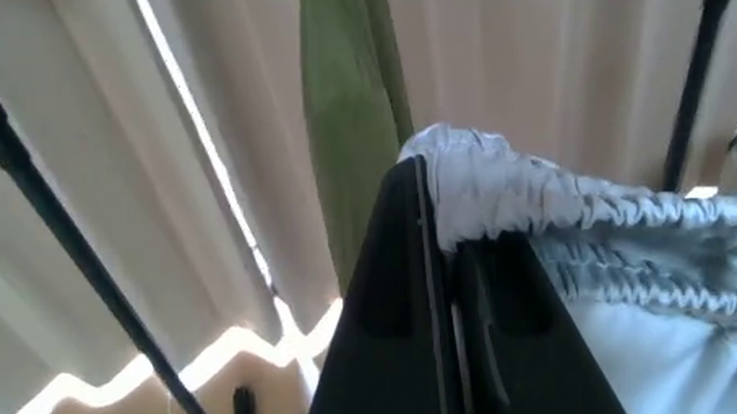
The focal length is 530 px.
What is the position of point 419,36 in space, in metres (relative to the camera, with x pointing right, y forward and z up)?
(0.081, 0.810, 0.265)

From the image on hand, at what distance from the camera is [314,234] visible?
1029mm

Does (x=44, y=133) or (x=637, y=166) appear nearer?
(x=44, y=133)

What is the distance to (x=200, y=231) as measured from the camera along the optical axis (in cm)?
97.6

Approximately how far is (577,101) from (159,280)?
2.791ft

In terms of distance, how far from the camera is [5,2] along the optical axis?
66.8 centimetres

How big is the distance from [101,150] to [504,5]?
2.161ft

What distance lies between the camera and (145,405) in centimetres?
110.9

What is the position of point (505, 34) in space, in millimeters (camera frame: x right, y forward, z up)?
(223, 838, 279)

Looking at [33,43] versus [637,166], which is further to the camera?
[637,166]

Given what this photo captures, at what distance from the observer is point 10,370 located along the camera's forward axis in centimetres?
110.5

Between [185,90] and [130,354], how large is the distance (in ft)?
2.139

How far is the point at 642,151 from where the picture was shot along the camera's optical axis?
1.068m

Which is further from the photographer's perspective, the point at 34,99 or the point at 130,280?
the point at 130,280

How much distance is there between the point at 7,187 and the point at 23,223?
74 mm

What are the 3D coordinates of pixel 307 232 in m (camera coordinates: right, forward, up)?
(-0.114, 1.022, -0.049)

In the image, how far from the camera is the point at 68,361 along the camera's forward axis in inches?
44.39

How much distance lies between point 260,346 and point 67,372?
409 mm

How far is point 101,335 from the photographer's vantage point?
109.2 centimetres

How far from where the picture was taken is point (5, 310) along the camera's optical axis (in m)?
1.005

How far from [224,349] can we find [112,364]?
24.0cm
